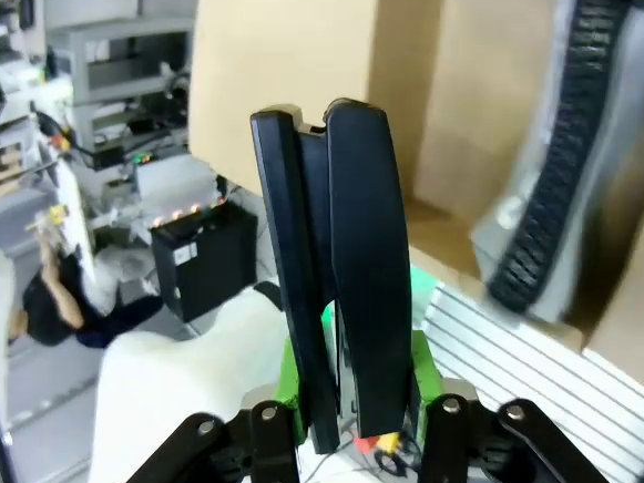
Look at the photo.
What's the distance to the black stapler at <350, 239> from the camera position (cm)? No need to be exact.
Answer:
Depth: 10 cm.
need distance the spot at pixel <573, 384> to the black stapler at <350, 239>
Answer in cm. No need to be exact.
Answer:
Close to 49 cm.
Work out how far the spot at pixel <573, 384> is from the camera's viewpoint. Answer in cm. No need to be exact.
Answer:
I'd estimate 43 cm.
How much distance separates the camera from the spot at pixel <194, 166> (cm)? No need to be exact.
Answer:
Maybe 201 cm.
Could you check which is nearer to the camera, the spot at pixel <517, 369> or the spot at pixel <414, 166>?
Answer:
That would be the spot at pixel <414, 166>.
